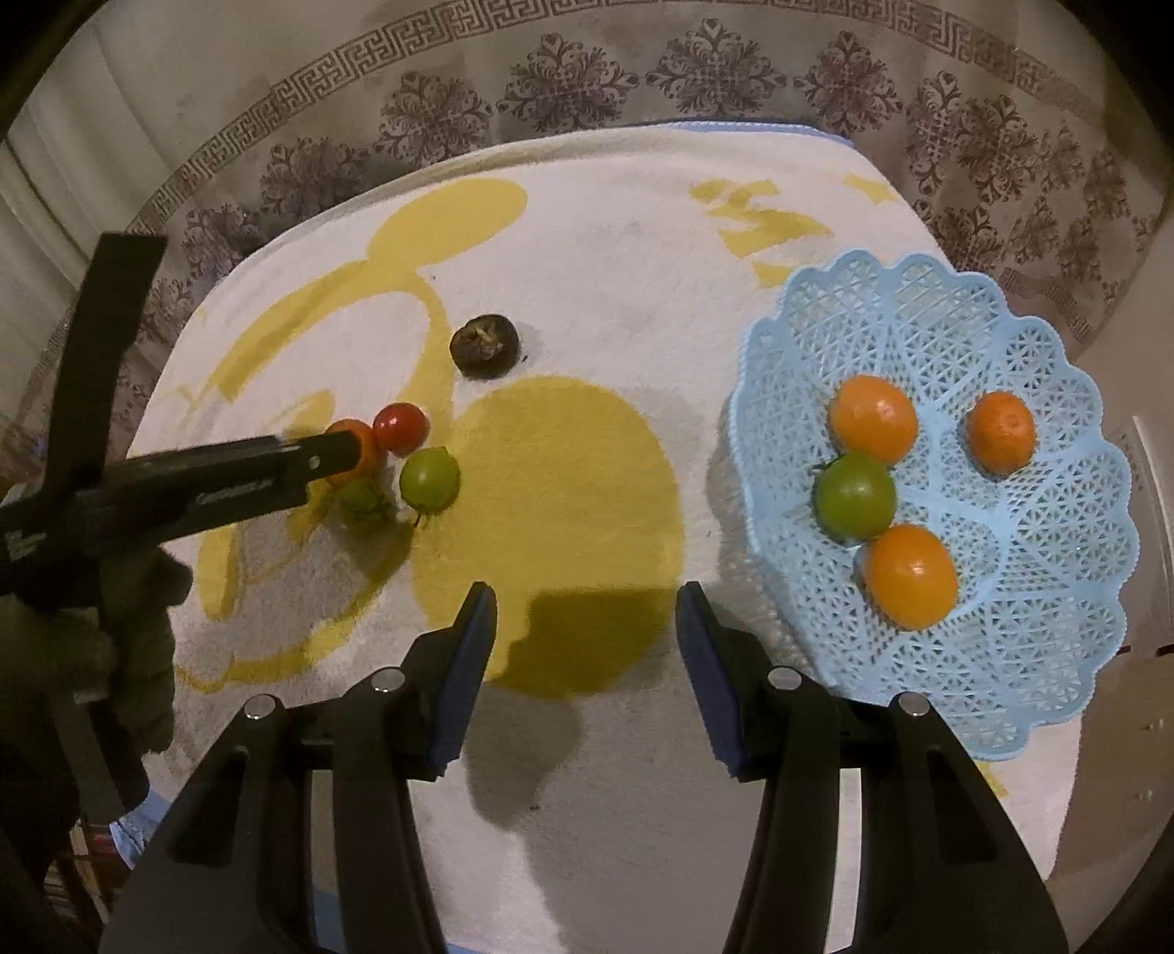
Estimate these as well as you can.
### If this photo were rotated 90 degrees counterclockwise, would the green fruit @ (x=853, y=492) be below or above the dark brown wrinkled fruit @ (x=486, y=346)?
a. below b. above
b.

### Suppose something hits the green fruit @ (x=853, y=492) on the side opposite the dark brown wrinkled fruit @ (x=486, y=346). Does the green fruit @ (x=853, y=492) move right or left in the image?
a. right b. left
b.

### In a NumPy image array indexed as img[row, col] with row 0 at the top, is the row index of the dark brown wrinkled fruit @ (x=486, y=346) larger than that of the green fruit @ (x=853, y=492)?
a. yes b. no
b.

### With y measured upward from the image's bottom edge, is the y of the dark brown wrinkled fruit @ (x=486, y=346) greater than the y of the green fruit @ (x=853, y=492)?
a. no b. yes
b.

